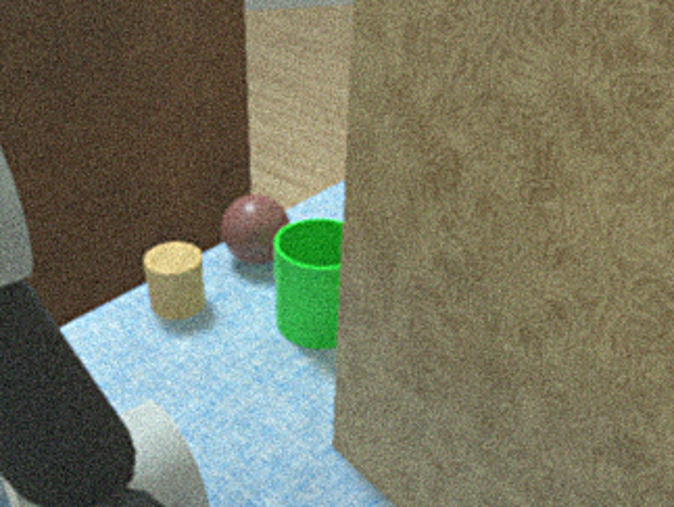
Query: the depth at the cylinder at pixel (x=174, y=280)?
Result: 614 mm from the camera.
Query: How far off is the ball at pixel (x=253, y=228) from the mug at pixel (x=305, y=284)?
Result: Roughly 115 mm in a straight line.
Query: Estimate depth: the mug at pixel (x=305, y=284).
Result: 578 mm, roughly.
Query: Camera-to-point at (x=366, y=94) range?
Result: Looks like 369 mm.
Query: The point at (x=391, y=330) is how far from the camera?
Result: It's roughly 422 mm from the lens.
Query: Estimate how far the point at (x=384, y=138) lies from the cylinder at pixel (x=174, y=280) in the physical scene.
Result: Roughly 303 mm in a straight line.
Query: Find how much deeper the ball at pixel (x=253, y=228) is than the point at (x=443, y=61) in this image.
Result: 345 mm, approximately.
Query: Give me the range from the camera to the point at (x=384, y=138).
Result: That's 370 mm.
